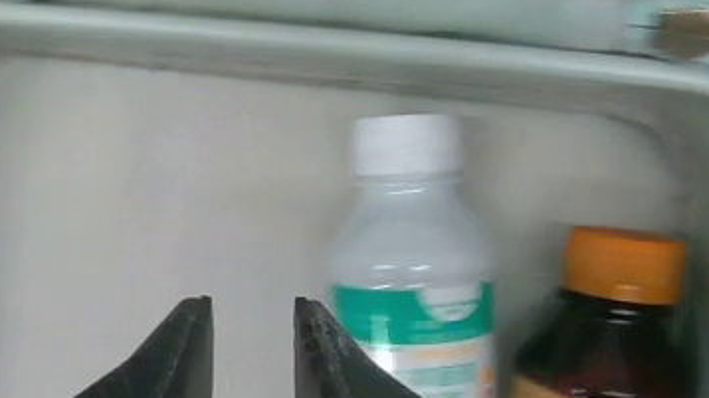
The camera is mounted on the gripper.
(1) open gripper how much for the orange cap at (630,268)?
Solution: 0.017 meters.
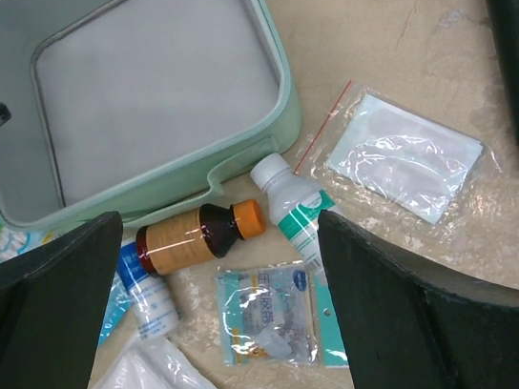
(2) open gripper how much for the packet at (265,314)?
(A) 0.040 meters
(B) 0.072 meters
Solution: B
